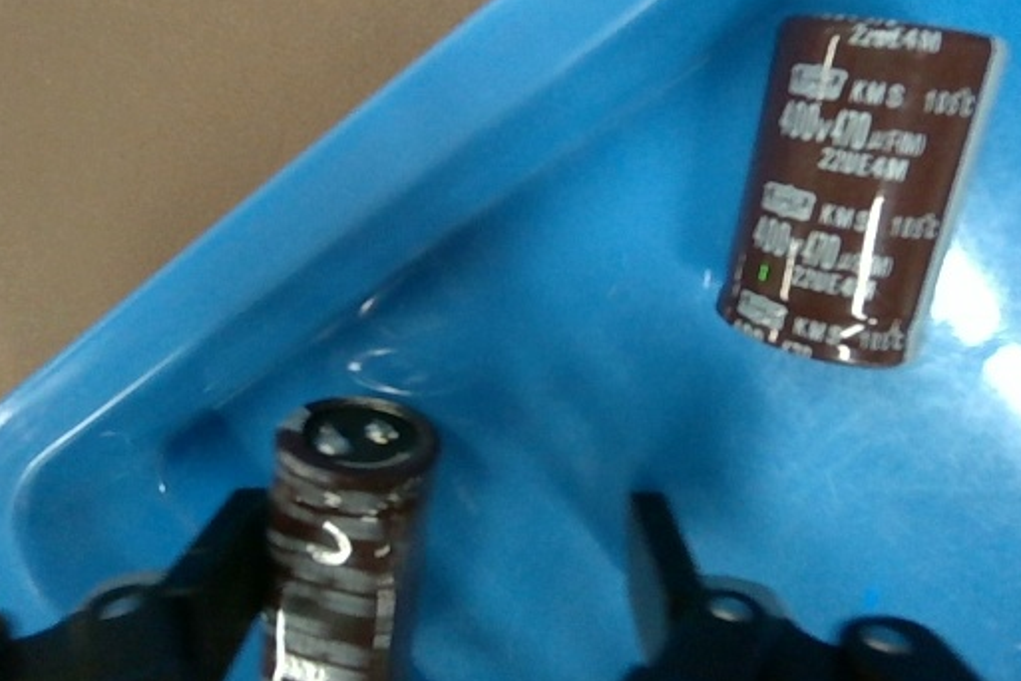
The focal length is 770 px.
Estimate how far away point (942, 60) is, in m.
0.094
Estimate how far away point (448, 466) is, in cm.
15.4
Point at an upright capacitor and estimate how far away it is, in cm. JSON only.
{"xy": [347, 568], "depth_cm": 13.1}
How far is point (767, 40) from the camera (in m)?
0.122
